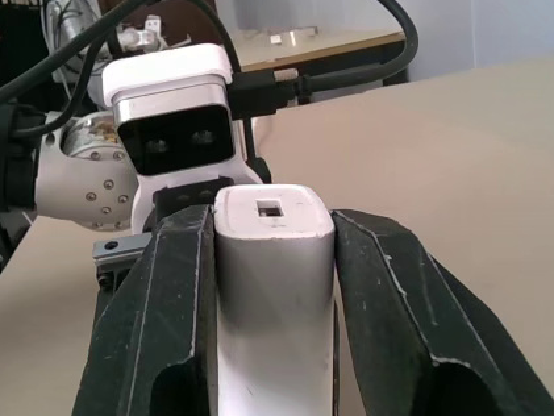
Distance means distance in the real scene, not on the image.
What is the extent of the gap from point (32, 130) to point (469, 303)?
0.815ft

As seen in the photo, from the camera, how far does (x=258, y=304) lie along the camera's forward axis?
9.8 centimetres

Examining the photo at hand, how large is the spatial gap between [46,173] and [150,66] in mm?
110

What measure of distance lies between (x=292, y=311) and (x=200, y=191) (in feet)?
0.394

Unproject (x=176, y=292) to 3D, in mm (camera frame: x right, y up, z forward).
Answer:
(-13, -11, 67)

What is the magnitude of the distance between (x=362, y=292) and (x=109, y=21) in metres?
0.174

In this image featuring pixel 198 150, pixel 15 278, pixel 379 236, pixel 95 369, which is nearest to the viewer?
pixel 95 369

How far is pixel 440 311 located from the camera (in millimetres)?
68

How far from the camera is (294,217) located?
0.099 metres

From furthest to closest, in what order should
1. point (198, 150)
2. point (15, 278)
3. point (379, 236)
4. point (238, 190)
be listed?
point (15, 278), point (198, 150), point (238, 190), point (379, 236)

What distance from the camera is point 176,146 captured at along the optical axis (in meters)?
0.196

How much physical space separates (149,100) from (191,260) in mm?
124

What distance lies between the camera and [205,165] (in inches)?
8.21

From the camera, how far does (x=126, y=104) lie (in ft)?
0.599

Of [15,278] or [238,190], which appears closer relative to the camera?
[238,190]

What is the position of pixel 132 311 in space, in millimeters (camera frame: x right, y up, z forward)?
(-18, -13, 65)

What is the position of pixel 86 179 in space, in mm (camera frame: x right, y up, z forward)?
(-100, 15, 263)

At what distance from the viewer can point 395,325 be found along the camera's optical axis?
6.9cm

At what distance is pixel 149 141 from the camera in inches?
7.48

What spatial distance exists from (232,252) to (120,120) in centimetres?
10.7

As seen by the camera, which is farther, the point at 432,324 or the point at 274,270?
the point at 274,270

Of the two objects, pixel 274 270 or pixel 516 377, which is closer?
pixel 516 377

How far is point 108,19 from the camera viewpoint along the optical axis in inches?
8.08
